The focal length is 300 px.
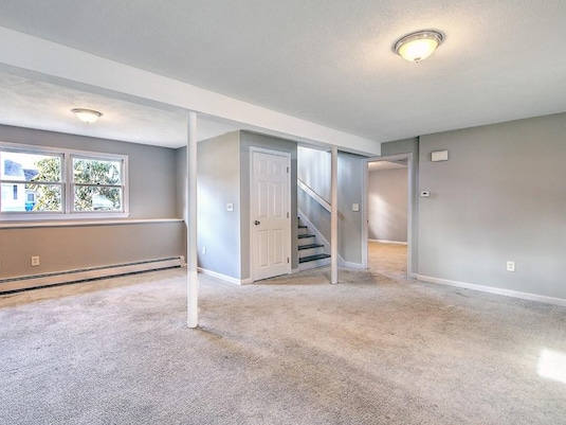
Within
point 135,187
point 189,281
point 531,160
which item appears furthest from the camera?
point 135,187

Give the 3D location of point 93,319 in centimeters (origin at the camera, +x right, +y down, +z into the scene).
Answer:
(-208, 117, 320)

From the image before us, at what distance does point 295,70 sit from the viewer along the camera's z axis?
8.68ft

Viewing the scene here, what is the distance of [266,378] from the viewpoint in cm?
217

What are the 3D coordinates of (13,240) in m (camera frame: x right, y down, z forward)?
(-4.02, 0.41, 4.28)

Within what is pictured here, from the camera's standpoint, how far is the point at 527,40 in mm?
2231

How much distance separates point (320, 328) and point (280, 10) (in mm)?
2725

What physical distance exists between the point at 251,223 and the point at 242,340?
7.44 feet

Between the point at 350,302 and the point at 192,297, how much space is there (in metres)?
1.99

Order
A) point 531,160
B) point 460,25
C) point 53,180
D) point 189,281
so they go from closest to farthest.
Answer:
point 460,25
point 189,281
point 531,160
point 53,180

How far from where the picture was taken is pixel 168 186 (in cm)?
627

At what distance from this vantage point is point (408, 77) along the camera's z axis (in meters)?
2.85

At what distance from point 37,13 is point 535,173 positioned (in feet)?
17.8

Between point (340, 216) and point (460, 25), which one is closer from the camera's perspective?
point (460, 25)

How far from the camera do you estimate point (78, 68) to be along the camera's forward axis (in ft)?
7.33

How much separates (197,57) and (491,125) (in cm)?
421

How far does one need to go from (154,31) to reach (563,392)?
3.71 m

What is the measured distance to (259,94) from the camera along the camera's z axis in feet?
10.5

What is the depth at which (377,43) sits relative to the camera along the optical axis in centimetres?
224

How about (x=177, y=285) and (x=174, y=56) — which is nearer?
(x=174, y=56)

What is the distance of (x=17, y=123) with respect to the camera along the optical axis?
14.1 feet

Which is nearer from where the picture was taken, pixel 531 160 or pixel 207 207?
pixel 531 160

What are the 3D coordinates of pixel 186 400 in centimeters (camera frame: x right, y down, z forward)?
(-63, 121, 192)
